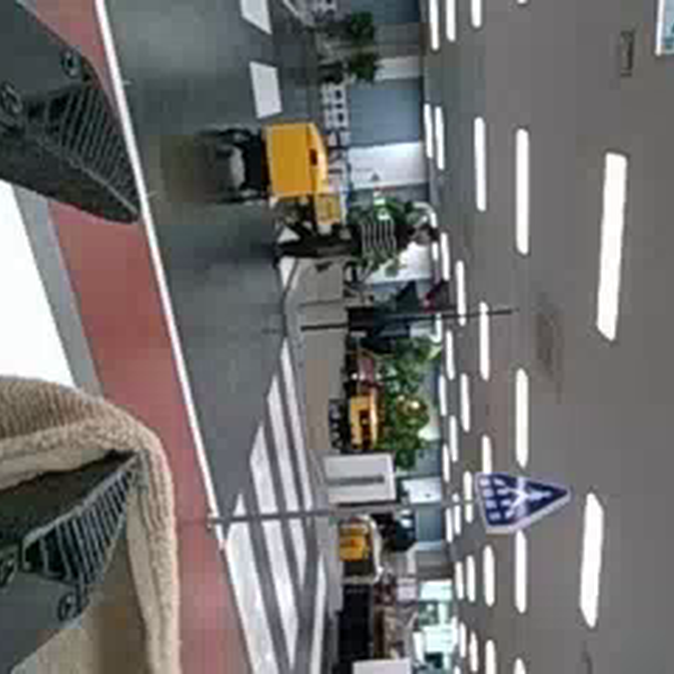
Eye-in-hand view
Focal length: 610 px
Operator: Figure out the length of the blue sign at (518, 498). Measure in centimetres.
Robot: 47.8
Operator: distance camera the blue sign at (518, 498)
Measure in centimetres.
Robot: 333.1
